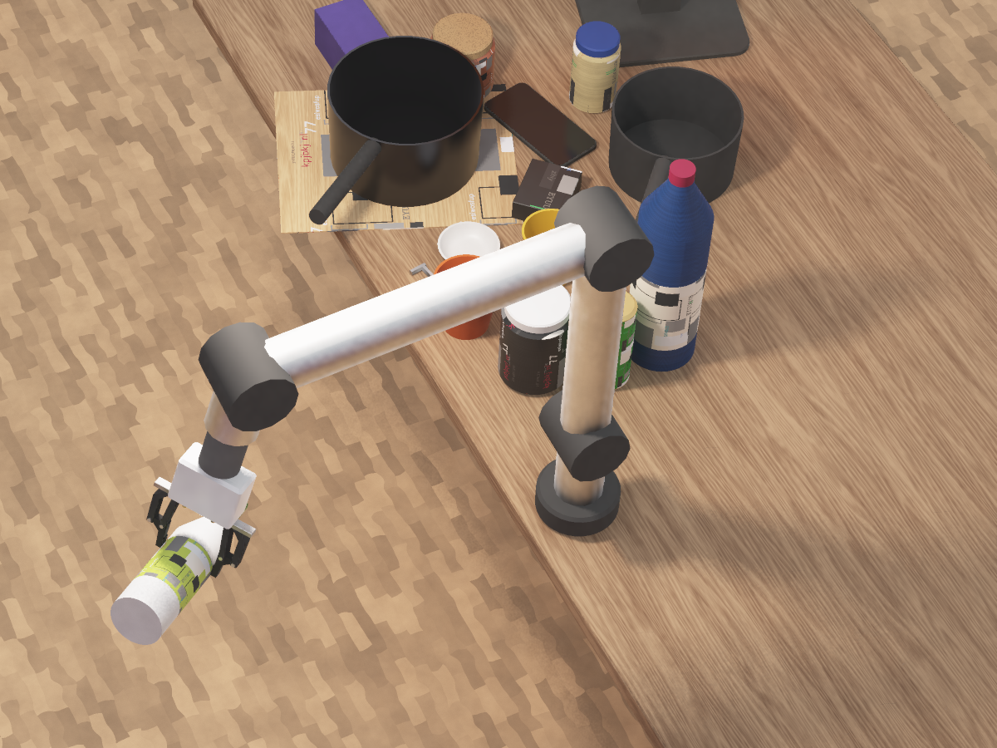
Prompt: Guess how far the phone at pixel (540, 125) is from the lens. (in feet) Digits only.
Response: 11.4

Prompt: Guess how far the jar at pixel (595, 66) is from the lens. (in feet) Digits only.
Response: 11.3

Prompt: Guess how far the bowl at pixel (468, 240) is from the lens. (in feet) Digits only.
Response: 11.0

